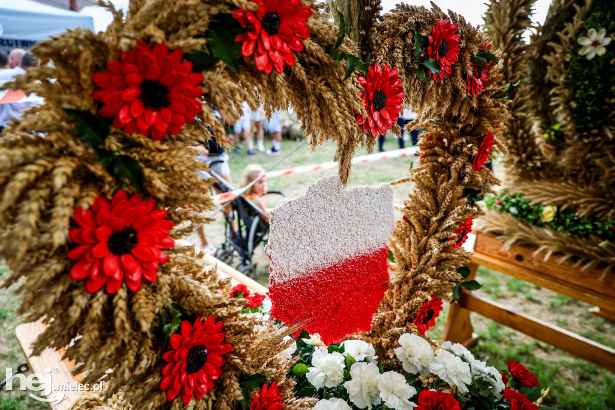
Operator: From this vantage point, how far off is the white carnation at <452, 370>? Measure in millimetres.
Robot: 733 millimetres.
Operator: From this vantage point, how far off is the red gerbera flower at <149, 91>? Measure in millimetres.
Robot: 433 millimetres.
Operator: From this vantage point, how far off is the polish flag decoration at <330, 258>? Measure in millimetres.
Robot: 699 millimetres.
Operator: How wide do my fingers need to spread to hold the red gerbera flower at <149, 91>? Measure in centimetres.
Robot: Maybe 10.6 centimetres.
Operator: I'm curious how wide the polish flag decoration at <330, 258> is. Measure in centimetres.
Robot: Just about 23.6 centimetres.
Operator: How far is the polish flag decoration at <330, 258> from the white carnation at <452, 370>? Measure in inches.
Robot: 11.1 inches
